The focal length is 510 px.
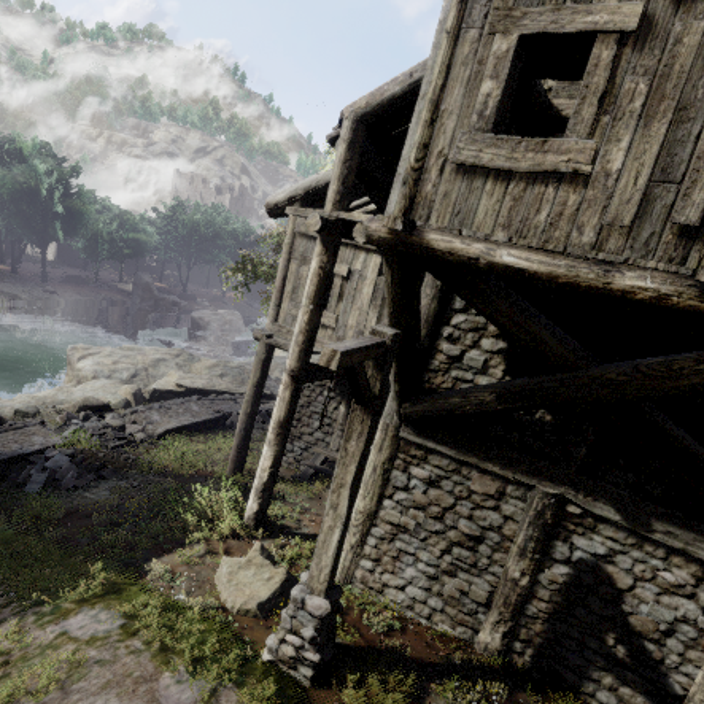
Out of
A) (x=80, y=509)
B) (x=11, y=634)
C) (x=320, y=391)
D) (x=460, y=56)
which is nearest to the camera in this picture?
(x=460, y=56)

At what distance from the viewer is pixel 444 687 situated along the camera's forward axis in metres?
6.85

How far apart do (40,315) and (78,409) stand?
2693 centimetres

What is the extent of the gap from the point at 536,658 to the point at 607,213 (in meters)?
6.26

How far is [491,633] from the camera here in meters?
7.61

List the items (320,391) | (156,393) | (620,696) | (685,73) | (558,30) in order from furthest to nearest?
(156,393), (320,391), (620,696), (558,30), (685,73)

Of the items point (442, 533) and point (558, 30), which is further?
point (442, 533)

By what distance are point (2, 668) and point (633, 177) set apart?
8.56 meters

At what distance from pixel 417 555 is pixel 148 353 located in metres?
21.7

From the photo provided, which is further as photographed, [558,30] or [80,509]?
[80,509]

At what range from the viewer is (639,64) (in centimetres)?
495

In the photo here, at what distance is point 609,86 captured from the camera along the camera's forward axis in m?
5.05

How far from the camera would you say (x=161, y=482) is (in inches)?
476

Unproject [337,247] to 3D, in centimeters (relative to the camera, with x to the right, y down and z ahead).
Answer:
(-30, -179, 902)

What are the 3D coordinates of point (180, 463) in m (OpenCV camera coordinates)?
(-4.81, 3.12, 13.54)

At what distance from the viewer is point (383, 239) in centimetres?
595

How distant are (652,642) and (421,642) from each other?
9.95 feet

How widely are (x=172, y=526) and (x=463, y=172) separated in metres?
8.45

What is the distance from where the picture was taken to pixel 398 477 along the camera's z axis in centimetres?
836

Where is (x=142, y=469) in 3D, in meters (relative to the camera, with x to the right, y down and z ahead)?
(-5.65, 3.17, 12.95)

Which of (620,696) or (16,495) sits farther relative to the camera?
(16,495)

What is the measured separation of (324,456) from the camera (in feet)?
47.3

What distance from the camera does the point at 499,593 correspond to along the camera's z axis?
24.9 feet
